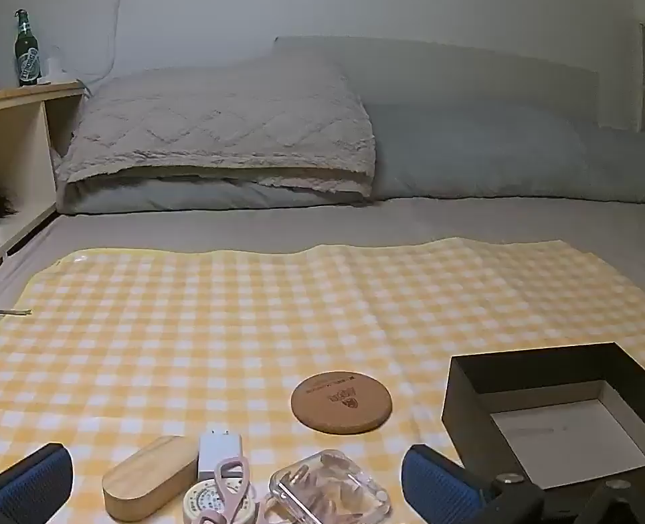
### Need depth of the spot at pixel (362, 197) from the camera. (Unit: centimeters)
116.3 cm.

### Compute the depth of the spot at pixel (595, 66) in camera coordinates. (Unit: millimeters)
1552 mm.

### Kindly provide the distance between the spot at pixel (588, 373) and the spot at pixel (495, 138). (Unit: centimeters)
97.0 cm.

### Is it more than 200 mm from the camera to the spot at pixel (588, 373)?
Yes.

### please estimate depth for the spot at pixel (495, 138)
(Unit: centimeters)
130.2 cm.

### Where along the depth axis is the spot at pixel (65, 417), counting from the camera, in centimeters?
40.2 cm.

